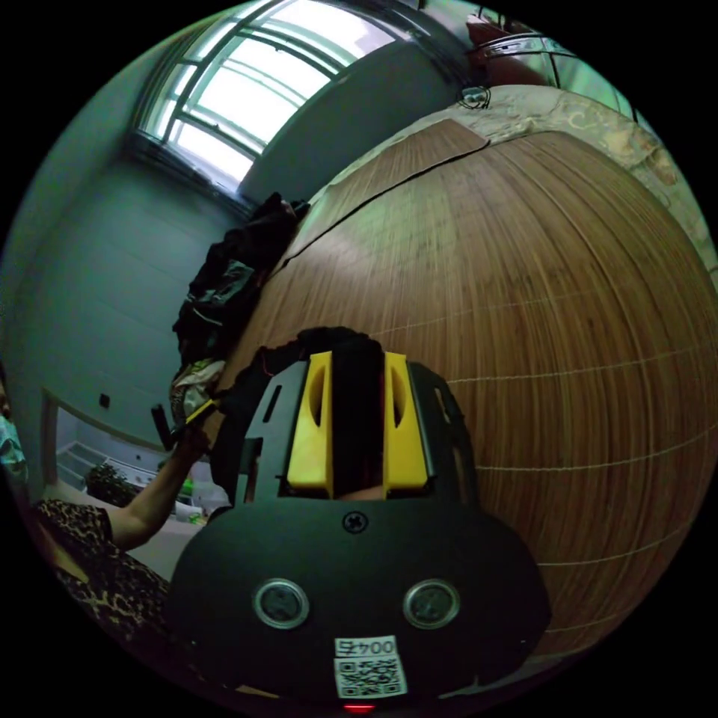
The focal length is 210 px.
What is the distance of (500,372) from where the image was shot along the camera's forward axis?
0.438 feet

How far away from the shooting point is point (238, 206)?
5.369 ft

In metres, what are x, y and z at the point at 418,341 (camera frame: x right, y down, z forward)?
(0.055, -0.022, 0.195)

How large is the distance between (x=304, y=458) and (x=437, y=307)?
0.602ft

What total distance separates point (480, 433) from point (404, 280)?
0.193 meters

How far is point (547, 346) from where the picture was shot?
0.114m

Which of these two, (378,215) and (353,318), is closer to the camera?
(353,318)

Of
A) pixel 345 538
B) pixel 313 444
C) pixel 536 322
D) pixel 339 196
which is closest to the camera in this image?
pixel 345 538

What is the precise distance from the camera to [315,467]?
0.206ft

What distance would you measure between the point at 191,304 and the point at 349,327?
1.005 m

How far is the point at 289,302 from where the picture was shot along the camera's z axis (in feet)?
1.609

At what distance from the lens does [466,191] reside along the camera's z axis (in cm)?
22.5

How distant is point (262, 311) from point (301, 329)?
13.89 inches

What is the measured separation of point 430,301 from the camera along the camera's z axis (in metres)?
0.203

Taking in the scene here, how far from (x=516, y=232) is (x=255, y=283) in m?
0.898

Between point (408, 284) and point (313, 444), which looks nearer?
point (313, 444)

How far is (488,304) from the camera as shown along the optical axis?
158mm

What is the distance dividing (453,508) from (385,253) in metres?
0.323

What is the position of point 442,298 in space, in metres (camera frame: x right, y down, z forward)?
(0.082, -0.067, 0.195)

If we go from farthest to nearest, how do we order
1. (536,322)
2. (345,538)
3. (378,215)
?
(378,215), (536,322), (345,538)

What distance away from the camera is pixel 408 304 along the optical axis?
0.222m

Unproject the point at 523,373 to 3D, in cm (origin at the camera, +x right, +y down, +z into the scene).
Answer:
(11.5, 0.7, 12.1)

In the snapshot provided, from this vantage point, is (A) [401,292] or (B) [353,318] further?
(B) [353,318]
